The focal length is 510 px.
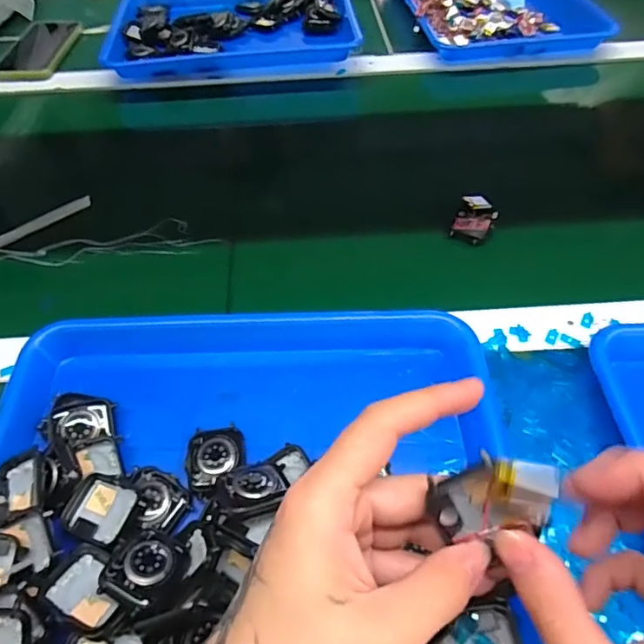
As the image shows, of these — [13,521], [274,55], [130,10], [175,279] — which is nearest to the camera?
[13,521]

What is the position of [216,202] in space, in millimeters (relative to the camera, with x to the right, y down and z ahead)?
(-203, -230, 970)

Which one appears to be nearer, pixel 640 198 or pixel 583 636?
pixel 583 636

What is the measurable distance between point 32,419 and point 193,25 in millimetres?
567

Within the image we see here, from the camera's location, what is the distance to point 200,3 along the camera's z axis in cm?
75.0

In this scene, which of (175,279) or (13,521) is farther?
(175,279)

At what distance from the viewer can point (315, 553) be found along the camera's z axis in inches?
7.21

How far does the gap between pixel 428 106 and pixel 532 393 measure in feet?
1.62

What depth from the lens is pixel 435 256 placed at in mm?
474

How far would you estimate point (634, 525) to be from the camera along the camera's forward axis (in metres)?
0.21

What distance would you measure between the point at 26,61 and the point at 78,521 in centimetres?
73.3

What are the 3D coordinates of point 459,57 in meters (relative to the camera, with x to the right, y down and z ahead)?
(0.179, -0.346, 0.666)

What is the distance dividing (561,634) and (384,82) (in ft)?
2.19

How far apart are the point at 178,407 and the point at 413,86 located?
55.6cm

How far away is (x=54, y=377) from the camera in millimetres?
376

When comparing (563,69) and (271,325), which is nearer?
(271,325)

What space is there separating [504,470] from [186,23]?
2.314ft

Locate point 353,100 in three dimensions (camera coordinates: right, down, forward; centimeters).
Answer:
(4.4, -31.4, 71.7)

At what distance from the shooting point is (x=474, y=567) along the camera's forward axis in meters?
0.21

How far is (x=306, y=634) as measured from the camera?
17.4cm

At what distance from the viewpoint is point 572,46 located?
0.67 meters

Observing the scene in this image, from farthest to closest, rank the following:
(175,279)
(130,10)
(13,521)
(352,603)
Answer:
(130,10), (175,279), (13,521), (352,603)

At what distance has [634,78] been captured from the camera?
1064mm
